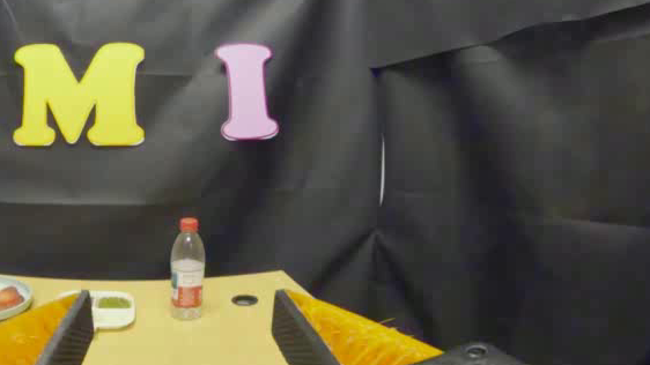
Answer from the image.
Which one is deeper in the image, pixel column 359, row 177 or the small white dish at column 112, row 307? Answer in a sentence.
Pixel column 359, row 177 is farther.

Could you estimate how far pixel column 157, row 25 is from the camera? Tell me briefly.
Somewhere near 85.7 centimetres.

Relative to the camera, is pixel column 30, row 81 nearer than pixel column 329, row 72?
yes

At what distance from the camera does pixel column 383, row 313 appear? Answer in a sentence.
It's 112.1 centimetres away.

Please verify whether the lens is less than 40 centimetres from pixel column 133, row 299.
no

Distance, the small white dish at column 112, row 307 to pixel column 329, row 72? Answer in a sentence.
I get 90.8 centimetres.

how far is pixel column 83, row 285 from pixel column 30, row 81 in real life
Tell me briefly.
approx 62.6 centimetres

